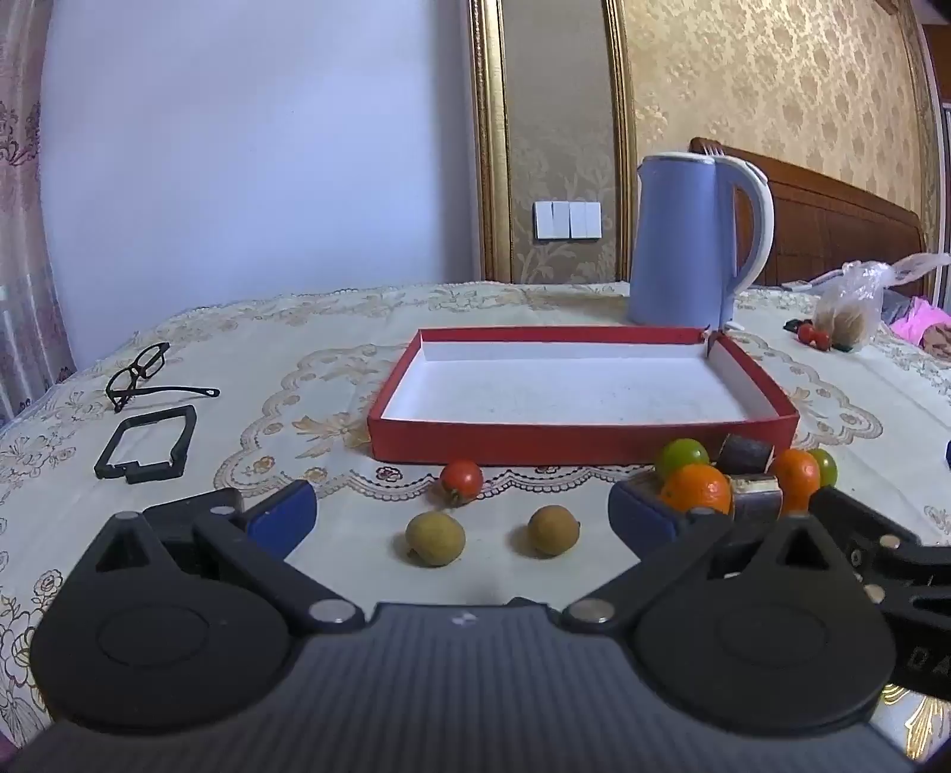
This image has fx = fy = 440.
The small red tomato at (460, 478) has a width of 25 mm.
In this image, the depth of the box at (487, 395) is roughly 386 mm.
